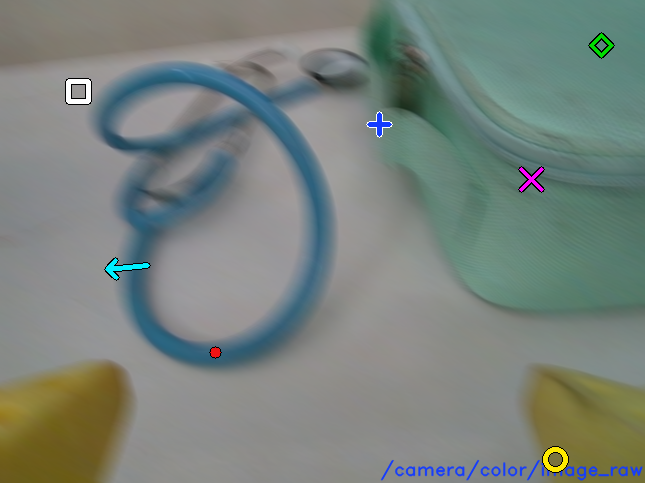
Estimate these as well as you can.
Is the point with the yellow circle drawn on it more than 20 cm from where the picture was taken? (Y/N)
N
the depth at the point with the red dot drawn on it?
17.1 cm
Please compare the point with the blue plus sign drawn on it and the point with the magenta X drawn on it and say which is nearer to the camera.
the point with the magenta X drawn on it
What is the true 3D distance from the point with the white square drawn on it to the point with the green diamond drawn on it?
37.8 cm
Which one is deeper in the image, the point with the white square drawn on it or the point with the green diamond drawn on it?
the point with the white square drawn on it
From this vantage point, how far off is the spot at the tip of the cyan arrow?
21.8 cm
